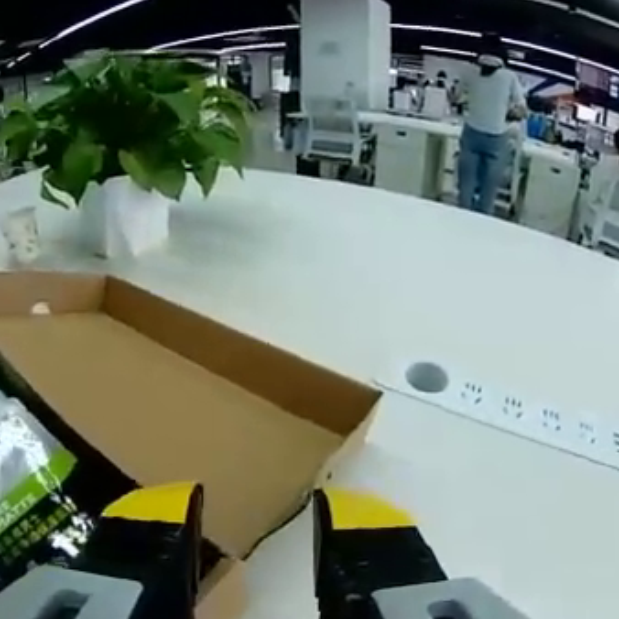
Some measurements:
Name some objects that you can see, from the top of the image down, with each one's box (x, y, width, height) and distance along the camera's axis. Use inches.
office chair: [421, 86, 30, 33], 168.7 in
office chair: [302, 97, 62, 68], 114.7 in
white desk: [357, 112, 218, 53], 100.5 in
office chair: [494, 137, 30, 83], 89.0 in

